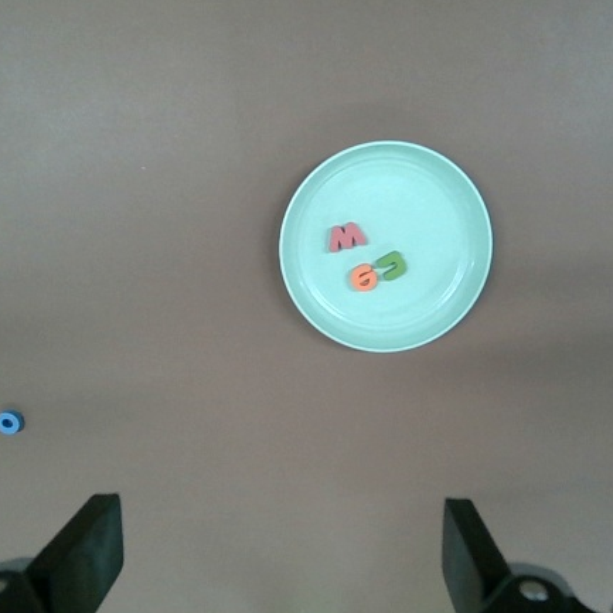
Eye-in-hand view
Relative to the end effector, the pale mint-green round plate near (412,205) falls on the right.
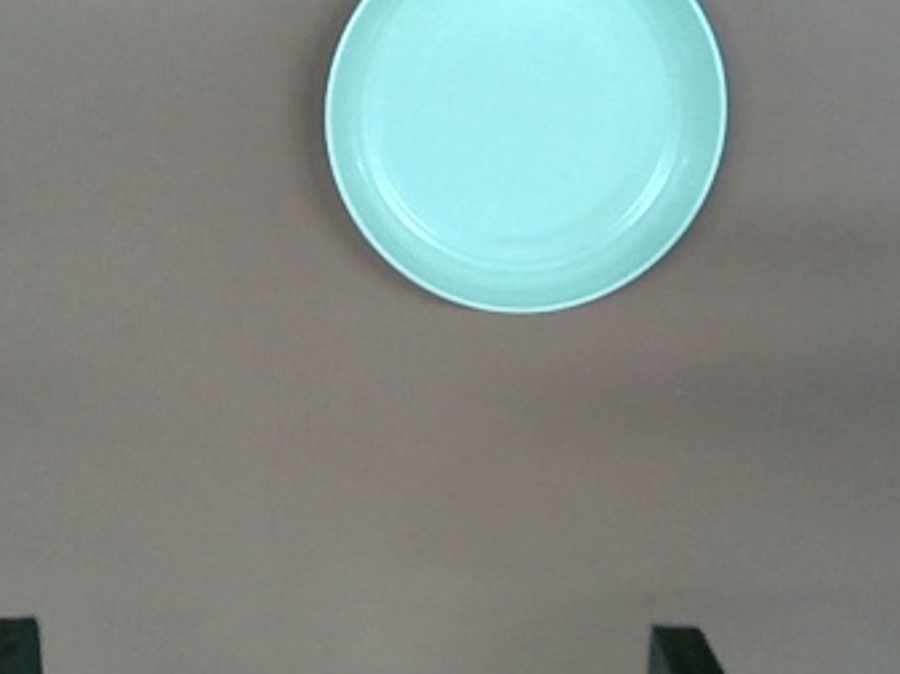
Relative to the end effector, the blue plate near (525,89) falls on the right.
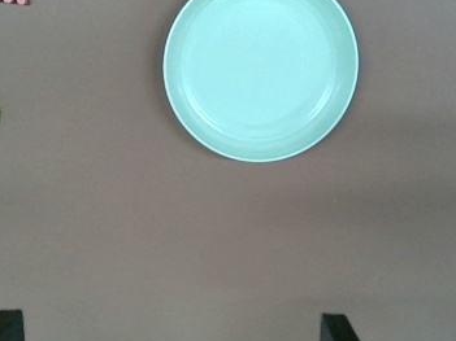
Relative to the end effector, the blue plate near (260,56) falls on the right.
